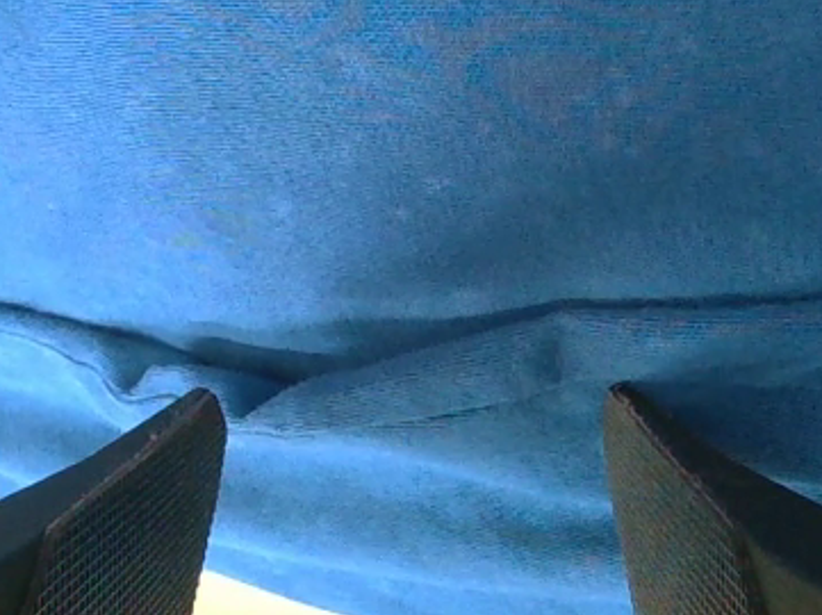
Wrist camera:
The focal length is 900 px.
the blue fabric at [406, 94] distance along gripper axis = 1.6 centimetres
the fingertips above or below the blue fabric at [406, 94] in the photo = below
